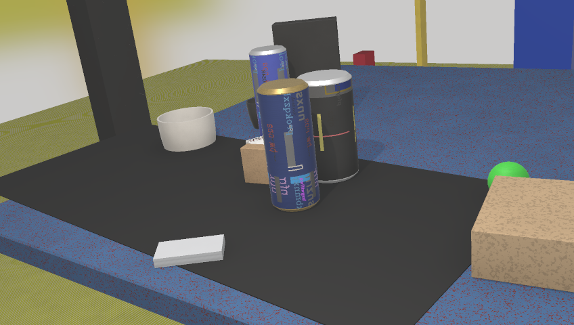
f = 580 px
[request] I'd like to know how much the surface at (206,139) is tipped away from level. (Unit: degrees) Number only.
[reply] 84
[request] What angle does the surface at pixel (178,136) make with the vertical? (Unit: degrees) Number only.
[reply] 2
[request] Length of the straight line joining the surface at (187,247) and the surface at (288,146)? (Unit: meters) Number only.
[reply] 0.141
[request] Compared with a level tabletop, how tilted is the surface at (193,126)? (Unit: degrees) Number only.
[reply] 90
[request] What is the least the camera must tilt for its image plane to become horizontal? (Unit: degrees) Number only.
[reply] 70
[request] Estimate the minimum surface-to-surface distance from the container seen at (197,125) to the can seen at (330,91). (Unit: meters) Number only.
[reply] 0.205
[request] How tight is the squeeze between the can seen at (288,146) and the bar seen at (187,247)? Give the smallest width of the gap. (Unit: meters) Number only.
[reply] 0.078
